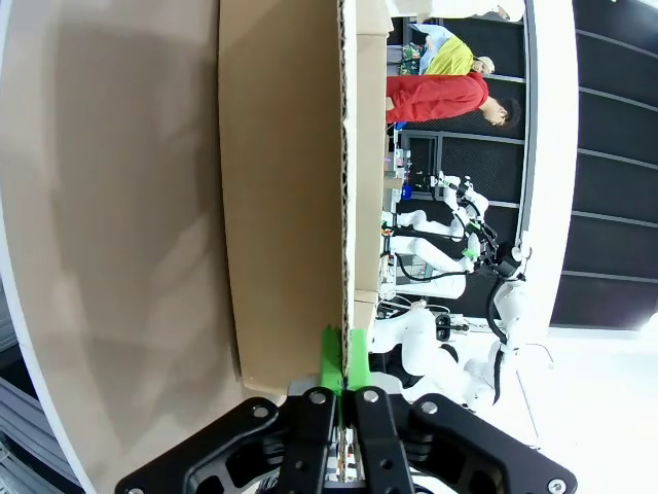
What distance separates pixel (128,416) from pixel (624,398)? (Unit: feet) Leave out the unit. 17.0
How much distance separates the camera from pixel (174,54)? (Unit: feet) Leave out the unit. 0.6
depth from camera for pixel (547,331)
(Unit: feet) Leave out the unit. 16.0
Checking: how far is pixel (128,416) from my camera right now? (Unit: feet) Leave out the unit. 0.6
Can you tell how far pixel (608,350) is from the camera? (Unit: feet) Leave out the unit. 14.1
What depth would a depth sensor at the camera report for pixel (624,398)? (Unit: feet) Leave out the unit. 10.8
Give the depth of pixel (585,27) relative to the camera. (Unit: feet) Leave out the unit. 11.4
